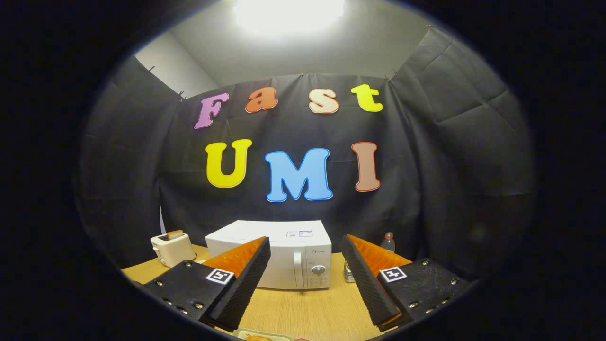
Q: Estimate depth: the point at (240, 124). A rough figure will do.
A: 84 cm
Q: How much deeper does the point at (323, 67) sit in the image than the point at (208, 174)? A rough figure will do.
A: 79 cm
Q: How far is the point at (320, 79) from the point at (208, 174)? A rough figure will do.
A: 102 cm
